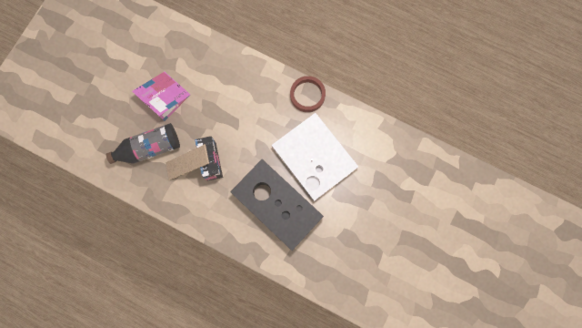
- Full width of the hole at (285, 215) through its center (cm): 2.3
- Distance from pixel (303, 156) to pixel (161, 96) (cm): 41.3
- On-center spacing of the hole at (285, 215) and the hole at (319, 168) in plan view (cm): 14.9
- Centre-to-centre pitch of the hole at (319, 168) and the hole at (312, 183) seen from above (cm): 4.1
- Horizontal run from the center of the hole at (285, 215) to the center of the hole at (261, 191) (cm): 8.6
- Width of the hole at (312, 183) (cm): 3.8
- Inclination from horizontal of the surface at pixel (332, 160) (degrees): 0
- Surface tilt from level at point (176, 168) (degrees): 38
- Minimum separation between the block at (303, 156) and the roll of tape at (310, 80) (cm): 1.2
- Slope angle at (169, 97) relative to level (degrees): 27
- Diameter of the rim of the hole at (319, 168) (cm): 2.1
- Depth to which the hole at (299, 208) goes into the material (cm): 0.9
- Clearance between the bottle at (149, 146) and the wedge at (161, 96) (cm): 2.4
